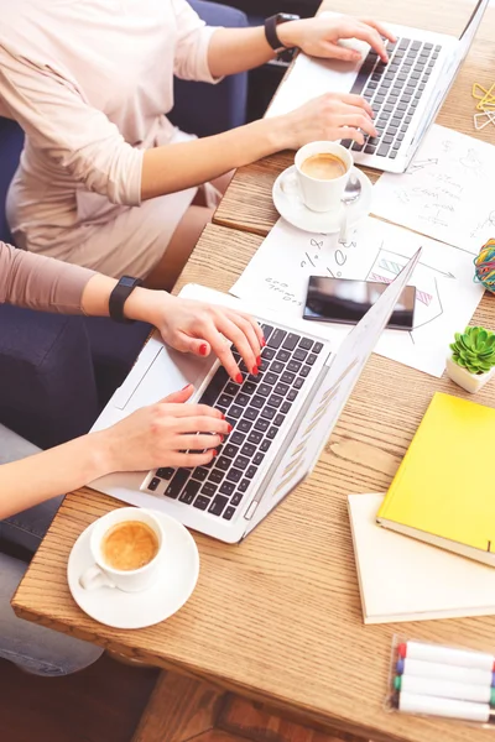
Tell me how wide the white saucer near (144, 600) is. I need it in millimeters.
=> Best guess: 129 millimeters.
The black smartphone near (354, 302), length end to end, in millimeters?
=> About 126 millimeters, I think.
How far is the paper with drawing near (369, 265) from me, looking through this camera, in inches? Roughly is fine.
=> It's roughly 55 inches from the lens.
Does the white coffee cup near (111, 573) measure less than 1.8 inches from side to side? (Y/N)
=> N
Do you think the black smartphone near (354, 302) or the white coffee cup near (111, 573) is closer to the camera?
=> The closer one is the white coffee cup.
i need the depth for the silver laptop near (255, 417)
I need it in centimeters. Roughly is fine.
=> The camera is 129 centimeters from the silver laptop near (255, 417).
